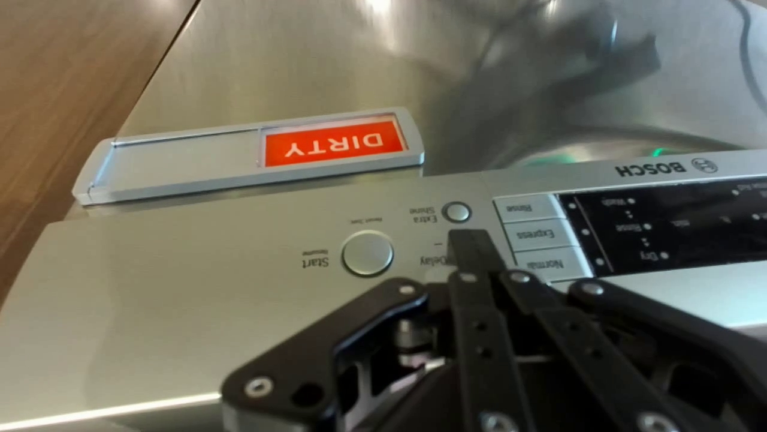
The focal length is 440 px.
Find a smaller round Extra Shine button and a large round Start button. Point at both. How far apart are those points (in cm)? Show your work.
Smaller round Extra Shine button: at (456, 212), depth: about 19.6 cm
Large round Start button: at (367, 252), depth: about 18.3 cm
Difference in the image plane: about 4.3 cm
Depth difference = 19.6 - 18.3 = 1.3 cm
Total distance = sqrt(difference in the image plane^2 + depth difference^2) = sqrt(4.3^2 + 1.3^2) = 4.5 cm
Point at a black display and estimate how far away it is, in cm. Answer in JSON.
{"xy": [671, 228], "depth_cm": 19.2}
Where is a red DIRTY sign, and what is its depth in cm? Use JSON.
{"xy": [335, 142], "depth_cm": 24.7}
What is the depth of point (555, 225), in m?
0.191
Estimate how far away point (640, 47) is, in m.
0.387
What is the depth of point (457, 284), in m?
0.125
